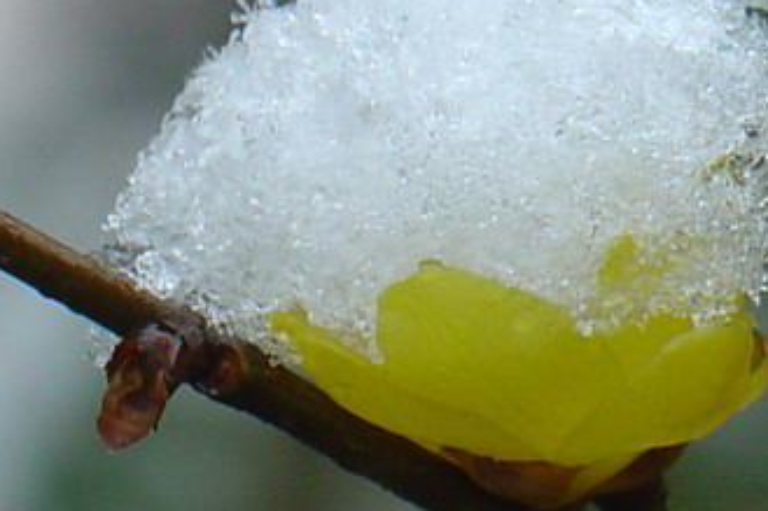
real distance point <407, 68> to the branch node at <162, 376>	2 cm.
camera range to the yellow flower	12 cm.
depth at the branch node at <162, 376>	12 cm.
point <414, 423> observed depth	12 cm.
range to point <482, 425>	12 cm.
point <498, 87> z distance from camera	13 cm.
